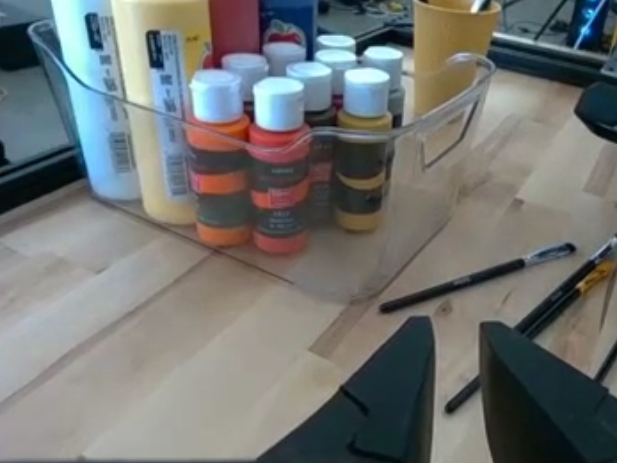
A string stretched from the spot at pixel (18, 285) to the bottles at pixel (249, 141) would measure 148 millimetres.
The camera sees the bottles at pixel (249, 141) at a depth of 338 millimetres.
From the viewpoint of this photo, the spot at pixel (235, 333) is 300 millimetres away.
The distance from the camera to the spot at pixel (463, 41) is 511 millimetres.
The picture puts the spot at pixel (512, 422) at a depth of 79 millimetres.
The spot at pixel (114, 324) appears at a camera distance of 311 millimetres.
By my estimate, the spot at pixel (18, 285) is 343 millimetres from the camera.
